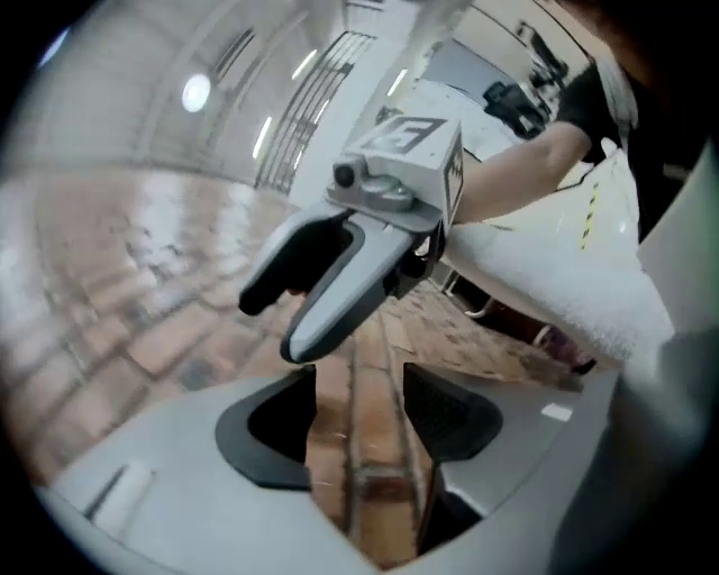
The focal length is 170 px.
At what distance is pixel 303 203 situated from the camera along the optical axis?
3.110 m

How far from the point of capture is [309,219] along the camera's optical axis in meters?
0.132

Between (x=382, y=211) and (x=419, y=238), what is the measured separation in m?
0.034

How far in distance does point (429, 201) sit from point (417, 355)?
0.919 feet

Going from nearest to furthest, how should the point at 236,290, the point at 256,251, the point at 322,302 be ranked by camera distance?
the point at 322,302, the point at 236,290, the point at 256,251

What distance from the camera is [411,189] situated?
4.59 inches

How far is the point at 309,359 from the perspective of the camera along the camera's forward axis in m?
0.094

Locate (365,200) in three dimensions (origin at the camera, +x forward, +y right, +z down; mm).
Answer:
(123, 5, -67)

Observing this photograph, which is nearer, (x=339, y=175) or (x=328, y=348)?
(x=328, y=348)

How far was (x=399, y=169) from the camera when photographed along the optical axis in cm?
11.1

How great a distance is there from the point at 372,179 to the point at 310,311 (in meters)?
0.111

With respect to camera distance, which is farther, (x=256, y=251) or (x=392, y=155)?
(x=256, y=251)

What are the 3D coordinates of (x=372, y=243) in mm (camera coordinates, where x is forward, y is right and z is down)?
(112, 9, -29)

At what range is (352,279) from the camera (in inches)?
4.05

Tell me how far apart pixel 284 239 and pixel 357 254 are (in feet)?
0.207

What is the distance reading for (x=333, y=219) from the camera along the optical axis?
13.2 cm

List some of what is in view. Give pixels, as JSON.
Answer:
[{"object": "cloth", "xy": [573, 286]}]

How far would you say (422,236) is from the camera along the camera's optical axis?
112mm
